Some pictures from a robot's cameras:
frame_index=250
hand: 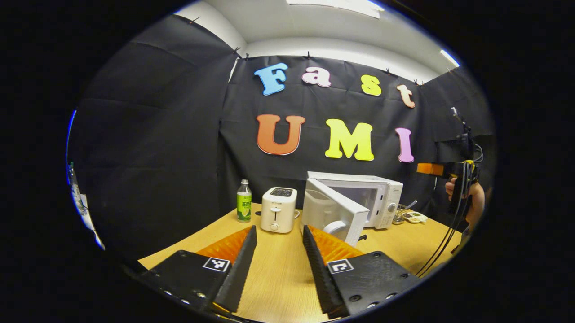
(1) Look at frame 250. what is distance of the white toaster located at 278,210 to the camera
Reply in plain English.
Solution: Estimated at 0.45 m.
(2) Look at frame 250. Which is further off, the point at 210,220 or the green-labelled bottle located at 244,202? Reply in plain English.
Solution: The farther one is the point at 210,220.
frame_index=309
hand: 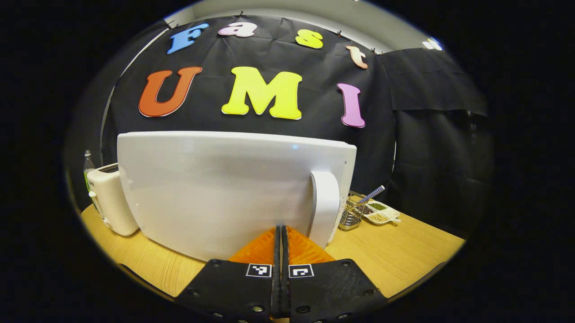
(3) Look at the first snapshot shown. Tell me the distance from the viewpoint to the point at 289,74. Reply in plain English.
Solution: It's roughly 0.88 m from the lens.
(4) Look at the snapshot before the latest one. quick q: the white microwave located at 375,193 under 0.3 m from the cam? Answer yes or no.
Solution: no
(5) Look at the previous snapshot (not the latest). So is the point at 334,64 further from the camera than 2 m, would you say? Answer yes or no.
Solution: no
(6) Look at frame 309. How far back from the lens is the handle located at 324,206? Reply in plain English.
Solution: 0.12 m from the camera.
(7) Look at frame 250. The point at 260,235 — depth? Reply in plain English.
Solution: 0.43 m, roughly.
